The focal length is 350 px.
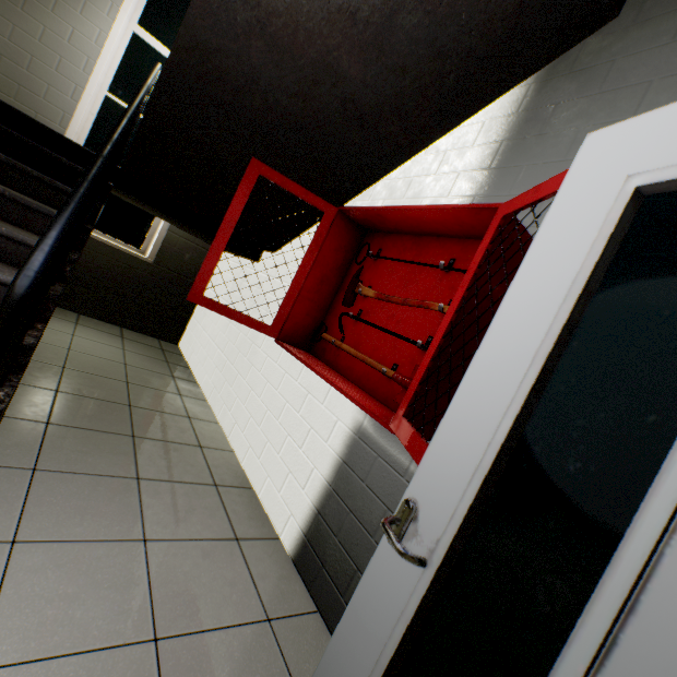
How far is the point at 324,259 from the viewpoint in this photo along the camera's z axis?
97.9 inches

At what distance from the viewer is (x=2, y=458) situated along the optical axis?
178cm

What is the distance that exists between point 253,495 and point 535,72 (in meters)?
3.14

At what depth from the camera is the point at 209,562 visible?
1.75 m

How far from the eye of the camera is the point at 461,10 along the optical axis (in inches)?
67.6

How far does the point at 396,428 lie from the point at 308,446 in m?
1.08

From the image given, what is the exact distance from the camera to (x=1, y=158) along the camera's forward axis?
217 centimetres

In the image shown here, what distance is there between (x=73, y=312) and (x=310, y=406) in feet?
13.0

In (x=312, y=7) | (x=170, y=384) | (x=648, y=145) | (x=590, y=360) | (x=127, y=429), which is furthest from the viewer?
(x=170, y=384)

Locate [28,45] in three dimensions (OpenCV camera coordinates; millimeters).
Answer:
(-3272, -3093, 3723)

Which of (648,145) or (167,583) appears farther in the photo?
(167,583)

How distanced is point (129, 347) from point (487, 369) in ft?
14.7

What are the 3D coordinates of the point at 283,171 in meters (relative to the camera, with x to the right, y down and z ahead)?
(-0.43, -1.31, 2.76)

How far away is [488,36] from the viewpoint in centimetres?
180

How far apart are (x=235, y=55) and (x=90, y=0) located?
11.5 feet

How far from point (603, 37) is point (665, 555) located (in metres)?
2.28

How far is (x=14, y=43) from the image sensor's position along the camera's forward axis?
367 centimetres

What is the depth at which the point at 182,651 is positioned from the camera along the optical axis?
4.29 feet

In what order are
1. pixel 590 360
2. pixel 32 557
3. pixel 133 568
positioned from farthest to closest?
1. pixel 133 568
2. pixel 32 557
3. pixel 590 360

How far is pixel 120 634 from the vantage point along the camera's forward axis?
4.15 ft

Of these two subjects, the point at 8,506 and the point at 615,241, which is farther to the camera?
the point at 8,506

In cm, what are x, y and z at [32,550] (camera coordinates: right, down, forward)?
(-124, 86, 141)
